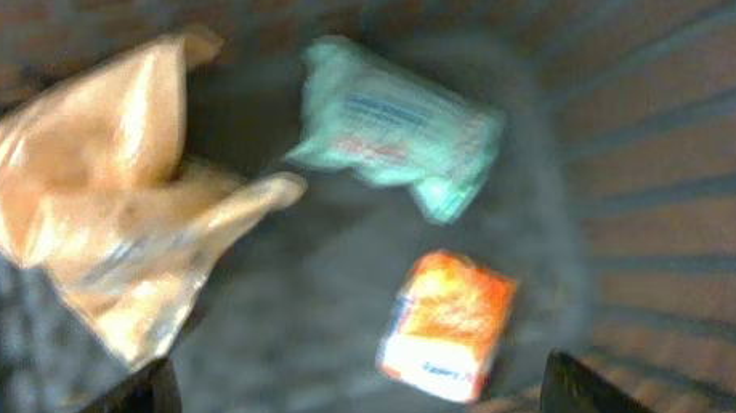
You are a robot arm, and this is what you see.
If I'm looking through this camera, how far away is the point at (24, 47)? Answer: 256 millimeters
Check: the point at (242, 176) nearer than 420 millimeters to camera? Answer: yes
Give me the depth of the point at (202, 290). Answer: 312 millimeters
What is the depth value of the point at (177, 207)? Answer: 260 millimeters
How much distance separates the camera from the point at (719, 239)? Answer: 240 millimeters
